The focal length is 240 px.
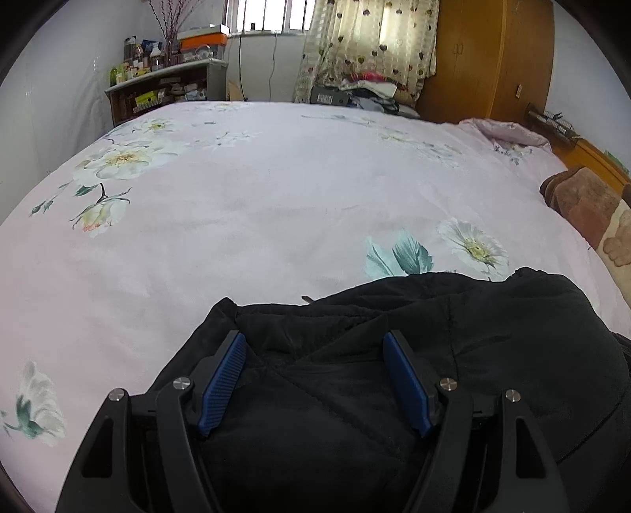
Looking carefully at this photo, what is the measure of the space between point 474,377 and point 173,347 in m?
0.182

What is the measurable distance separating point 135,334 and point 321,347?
117 millimetres

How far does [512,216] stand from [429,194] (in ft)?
0.646

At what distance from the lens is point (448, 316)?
0.140 meters

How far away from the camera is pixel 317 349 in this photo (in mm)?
127

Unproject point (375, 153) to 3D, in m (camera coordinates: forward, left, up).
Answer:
(0.390, -0.116, 0.211)

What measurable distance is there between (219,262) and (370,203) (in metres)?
0.179

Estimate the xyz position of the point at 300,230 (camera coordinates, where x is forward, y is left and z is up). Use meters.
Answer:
(0.213, 0.009, 0.035)

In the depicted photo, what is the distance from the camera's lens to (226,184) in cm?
24.4

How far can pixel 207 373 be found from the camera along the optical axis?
8.0cm

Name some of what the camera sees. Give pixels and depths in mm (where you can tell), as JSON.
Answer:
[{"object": "curtain", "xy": [365, 51]}, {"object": "wooden wardrobe", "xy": [485, 59]}, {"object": "cluttered shelf", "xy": [166, 91], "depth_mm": 977}, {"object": "black padded jacket", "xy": [454, 339], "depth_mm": 131}, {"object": "pink floral bed cover", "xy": [256, 221], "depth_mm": 211}]

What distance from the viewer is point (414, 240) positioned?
0.758 ft

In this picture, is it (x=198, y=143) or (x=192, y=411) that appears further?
(x=198, y=143)

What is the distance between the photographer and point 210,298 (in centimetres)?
15.2

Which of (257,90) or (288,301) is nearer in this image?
(288,301)

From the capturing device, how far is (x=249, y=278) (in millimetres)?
170

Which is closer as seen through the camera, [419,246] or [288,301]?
[288,301]

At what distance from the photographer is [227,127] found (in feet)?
1.346
